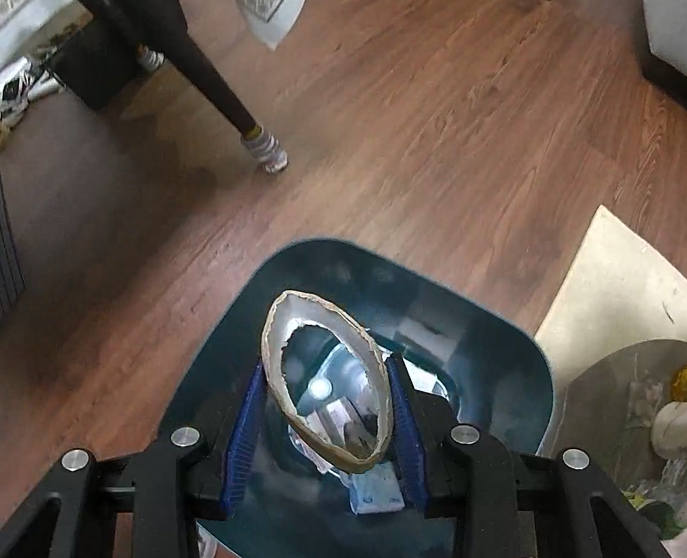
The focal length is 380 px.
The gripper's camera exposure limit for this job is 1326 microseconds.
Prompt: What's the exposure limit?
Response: The exposure limit is 1326 microseconds.

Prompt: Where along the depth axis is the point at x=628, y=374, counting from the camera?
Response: 32.7 centimeters

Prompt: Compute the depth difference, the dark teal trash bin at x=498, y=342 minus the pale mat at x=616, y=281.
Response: -23.0 centimeters

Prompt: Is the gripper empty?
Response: No, it's holding a ring-shaped item.

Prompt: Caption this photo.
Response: Gripper holding a ragged ring over a bin

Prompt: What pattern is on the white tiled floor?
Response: The floor isn't white tile; it's brown wood-look.

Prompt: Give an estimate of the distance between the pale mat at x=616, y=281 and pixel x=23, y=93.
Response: 170.0 centimeters

